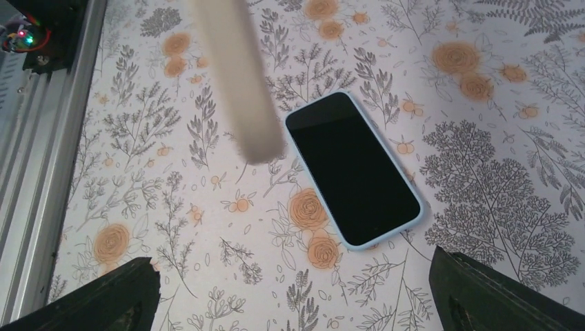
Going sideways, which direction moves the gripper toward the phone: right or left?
right
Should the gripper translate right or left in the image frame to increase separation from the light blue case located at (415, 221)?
left
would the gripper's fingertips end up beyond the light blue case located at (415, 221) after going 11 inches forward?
yes
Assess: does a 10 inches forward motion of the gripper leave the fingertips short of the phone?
no
